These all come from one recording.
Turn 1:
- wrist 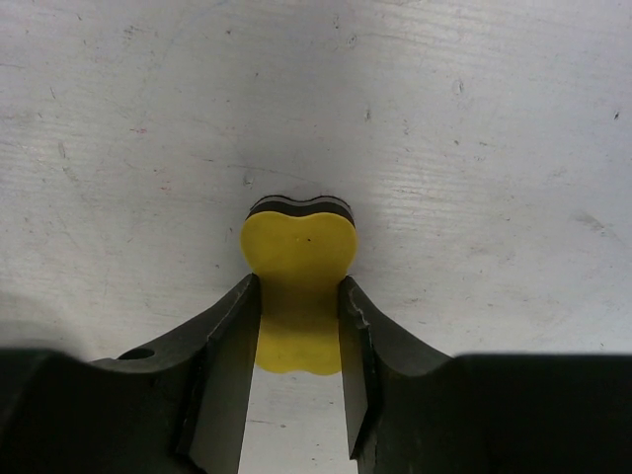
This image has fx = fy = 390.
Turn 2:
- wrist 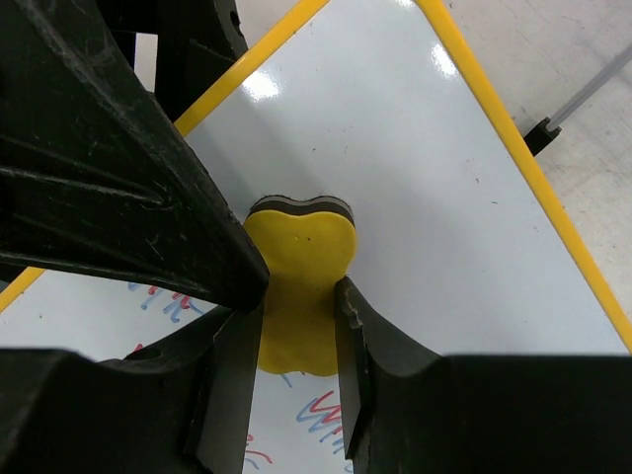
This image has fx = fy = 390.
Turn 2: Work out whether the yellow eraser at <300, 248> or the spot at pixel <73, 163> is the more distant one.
The yellow eraser at <300, 248>.
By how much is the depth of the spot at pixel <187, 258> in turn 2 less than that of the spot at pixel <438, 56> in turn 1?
1.1 inches.
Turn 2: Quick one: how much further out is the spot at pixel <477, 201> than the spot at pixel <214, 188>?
About 2.2 inches.
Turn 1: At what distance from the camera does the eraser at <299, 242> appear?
About 5.2 inches.
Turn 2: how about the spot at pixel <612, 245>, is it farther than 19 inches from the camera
No.
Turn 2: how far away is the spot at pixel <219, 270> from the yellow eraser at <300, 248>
About 1.6 inches.
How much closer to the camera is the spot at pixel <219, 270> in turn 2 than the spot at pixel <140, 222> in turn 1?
2.1 inches.
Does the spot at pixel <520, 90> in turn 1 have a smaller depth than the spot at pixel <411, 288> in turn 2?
Yes.
